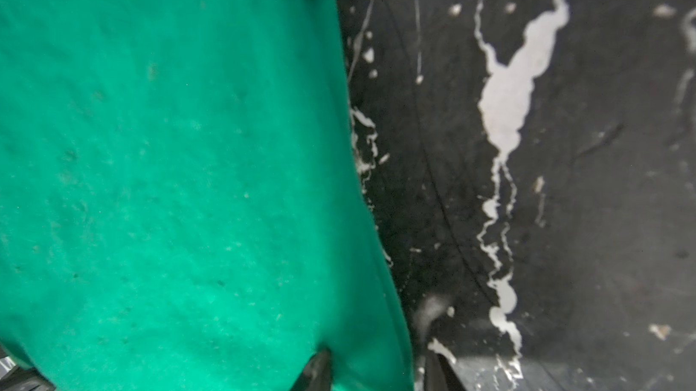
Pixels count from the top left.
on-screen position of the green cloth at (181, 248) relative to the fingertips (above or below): Above.
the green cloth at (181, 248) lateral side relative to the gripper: Left.
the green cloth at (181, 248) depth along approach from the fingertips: 2.0 centimeters.
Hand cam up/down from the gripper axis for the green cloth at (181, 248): Up.
